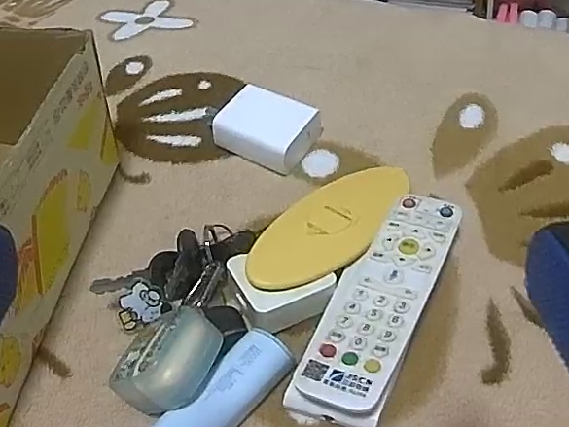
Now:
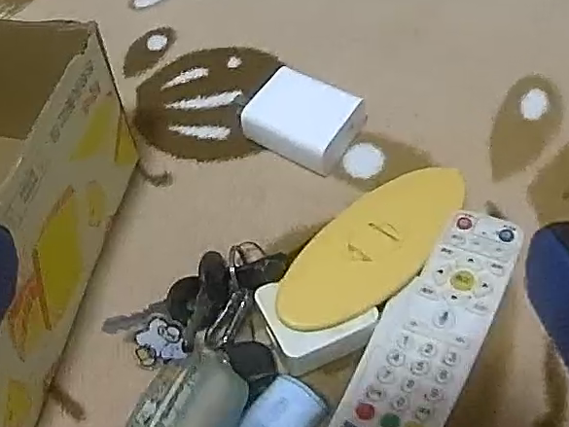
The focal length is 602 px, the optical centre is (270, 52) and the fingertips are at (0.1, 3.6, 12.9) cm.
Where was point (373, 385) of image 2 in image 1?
[333, 330]
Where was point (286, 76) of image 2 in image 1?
[251, 91]
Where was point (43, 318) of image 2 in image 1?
[36, 282]
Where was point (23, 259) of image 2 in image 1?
[21, 232]
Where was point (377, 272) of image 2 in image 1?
[334, 244]
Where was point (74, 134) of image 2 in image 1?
[70, 122]
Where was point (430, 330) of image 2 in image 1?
[381, 285]
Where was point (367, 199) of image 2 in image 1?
[323, 190]
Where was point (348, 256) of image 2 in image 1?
[308, 231]
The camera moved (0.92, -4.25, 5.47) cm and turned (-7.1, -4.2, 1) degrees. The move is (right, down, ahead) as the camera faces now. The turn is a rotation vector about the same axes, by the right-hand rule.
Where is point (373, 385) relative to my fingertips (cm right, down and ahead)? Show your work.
In image 1: (333, 330)
Lens distortion: too large to triangulate
Estimated depth: about 22.6 cm
Right of the camera: about 4.4 cm
Down from the camera: about 14.2 cm
From the fingertips = (right, down, depth) - fingertips = (4.4, 14.2, 22.6) - (0.1, 3.6, 12.9) = (4.3, 10.6, 9.7) cm
Between the fingers? no
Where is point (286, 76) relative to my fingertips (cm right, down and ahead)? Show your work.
In image 1: (251, 91)
Lens distortion: small
Without the rotation = (251, 91) rotated by (7.1, 4.2, -1) degrees = (295, 16)
Disparity in y = 16 - 76 = -60 px
Pixels from centre = 16 - 52 = -36 px
Depth = (focal length * move down - pixels from centre * move ahead) / disparity = (602 * (-4.25) - (-36) * 5.47) / (-60) = (-2558.5 - (-196.92)) / (-60) = -2361.58 / (-60) = 39.4 cm
Right of the camera = (x - centre x) * depth / focal length = (286 - 270) * 39.4 / 602 = 1.0 cm
Down from the camera = (y - centre y) * depth / focal length = (76 - 52) * 39.4 / 602 = 1.6 cm
From the fingertips = (right, down, depth) - fingertips = (1.0, 1.6, 39.4) - (0.1, 3.6, 12.9) = (0.9, -2.0, 26.5) cm
Between the fingers? no
